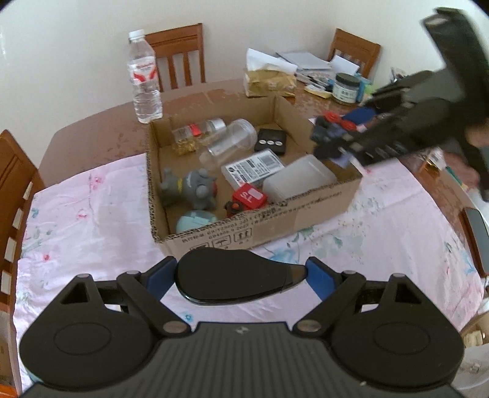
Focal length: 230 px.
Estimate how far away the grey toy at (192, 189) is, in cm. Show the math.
Actual size ≈ 7.0 cm
Edge pixels: (160, 189), (216, 189)
Apparent size = 216 - 160 = 56 px
Distance from the camera = focal length * actual size / apparent size = 230 * 7.0 / 56 = 28.8 cm
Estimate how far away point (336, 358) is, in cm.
4.5
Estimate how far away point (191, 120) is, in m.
0.373
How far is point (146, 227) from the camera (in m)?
0.296
